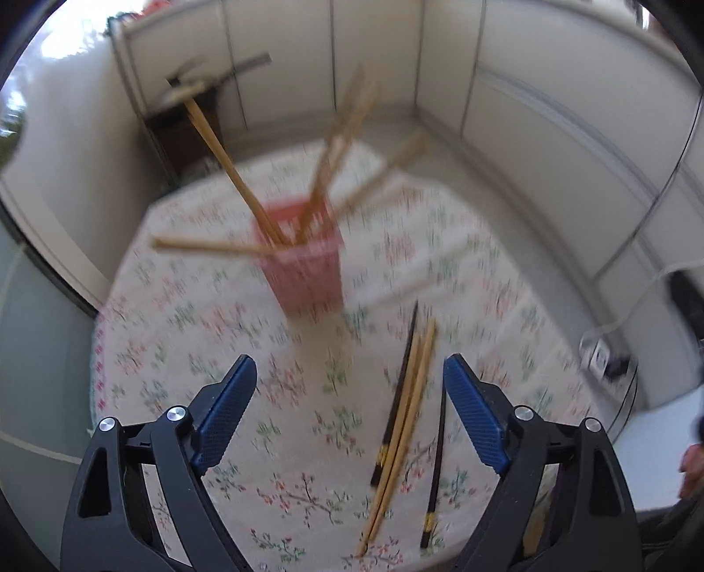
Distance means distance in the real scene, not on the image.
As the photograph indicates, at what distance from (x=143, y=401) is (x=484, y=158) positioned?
3.768ft

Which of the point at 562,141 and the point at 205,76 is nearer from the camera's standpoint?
the point at 562,141

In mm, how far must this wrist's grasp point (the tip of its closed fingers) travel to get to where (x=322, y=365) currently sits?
147

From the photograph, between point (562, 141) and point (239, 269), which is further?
point (562, 141)

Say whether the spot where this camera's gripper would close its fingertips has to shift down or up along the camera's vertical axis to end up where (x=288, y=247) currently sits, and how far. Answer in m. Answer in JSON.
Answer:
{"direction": "up", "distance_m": 0.075}

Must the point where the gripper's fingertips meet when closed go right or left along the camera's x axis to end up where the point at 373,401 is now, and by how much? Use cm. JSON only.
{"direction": "right", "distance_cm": 2.1}

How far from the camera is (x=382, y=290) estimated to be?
0.315 metres

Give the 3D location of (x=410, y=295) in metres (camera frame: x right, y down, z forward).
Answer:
(0.068, 0.010, 0.310)

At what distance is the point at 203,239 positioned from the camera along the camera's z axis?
36.1cm

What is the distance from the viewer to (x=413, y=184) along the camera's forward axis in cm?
42.6

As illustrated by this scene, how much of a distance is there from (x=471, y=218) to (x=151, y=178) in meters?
1.084

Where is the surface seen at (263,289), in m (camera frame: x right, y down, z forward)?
(-0.107, 0.003, 0.318)

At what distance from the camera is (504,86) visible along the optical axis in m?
0.579

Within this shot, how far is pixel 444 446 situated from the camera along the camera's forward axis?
21.8 centimetres

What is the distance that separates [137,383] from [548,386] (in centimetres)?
49.6

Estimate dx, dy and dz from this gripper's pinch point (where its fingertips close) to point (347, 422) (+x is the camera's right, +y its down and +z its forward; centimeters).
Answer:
(-0.3, 9.3, 10.4)

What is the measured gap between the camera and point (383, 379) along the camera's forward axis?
25.8cm

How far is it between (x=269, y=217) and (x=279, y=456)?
23.3cm

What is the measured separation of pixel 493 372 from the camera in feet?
0.842

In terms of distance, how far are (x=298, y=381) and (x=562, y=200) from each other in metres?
0.801

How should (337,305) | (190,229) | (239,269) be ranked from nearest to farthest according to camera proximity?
(337,305) → (239,269) → (190,229)

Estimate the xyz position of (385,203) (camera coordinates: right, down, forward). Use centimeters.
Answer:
(5.1, -12.8, 39.8)

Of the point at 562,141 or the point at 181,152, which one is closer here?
the point at 562,141

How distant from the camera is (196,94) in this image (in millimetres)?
569

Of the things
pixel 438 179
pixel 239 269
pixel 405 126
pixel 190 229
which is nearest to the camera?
pixel 239 269

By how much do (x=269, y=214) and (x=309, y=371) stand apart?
162 mm

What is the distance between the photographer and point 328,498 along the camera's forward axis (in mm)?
193
